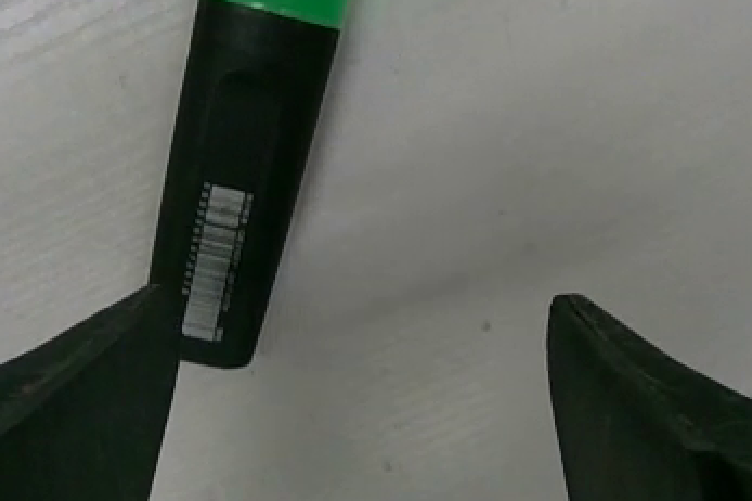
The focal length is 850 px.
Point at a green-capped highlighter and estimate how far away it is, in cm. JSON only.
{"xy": [271, 11], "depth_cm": 15.6}
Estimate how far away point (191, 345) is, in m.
0.172
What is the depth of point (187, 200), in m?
0.164
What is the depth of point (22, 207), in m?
0.174
